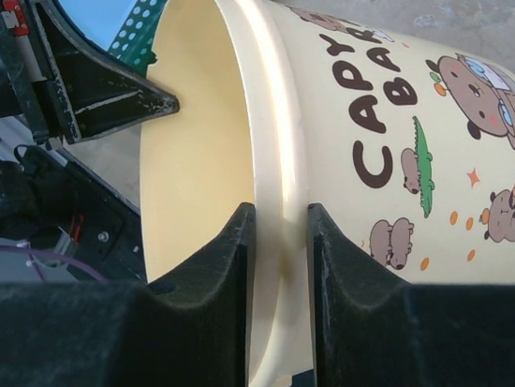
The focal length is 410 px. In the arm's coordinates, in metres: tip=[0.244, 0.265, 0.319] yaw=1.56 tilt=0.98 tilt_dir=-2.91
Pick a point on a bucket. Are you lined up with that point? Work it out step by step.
Bucket: at (352, 117)
Where the gripper would land if lowered vertically: (282, 210)
Error right in the image ~ 0.022 m
Error up in the image ~ 0.036 m
Image right, in the arm's axes = (cos(yaw), sin(yaw)) = (cos(1.56), sin(1.56)) = (0.011, 1.000)
Image up, in the arm's axes = (-sin(yaw), cos(yaw)) = (-1.000, 0.011)
Move = error right * image right + error up * image up = 0.022 * (0.011, 1.000) + 0.036 * (-1.000, 0.011) = (-0.036, 0.022) m
New position = tip + move = (0.244, 0.265) + (-0.036, 0.022) = (0.208, 0.287) m
Distance to move = sqrt((-0.036)**2 + 0.022**2) = 0.042 m
Lined up (within 0.02 m)? 0.042 >= 0.02, so no
